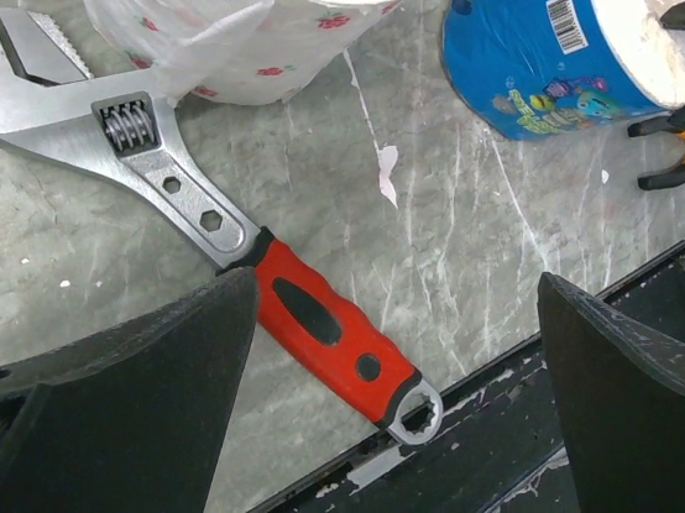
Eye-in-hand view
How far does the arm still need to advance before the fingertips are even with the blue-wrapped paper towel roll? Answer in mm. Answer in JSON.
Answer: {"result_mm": 134}
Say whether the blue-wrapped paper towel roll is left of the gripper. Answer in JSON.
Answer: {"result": false}
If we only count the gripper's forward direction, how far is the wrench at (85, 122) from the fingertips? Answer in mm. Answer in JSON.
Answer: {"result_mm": 69}
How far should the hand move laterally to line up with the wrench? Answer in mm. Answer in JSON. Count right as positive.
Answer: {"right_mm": -117}
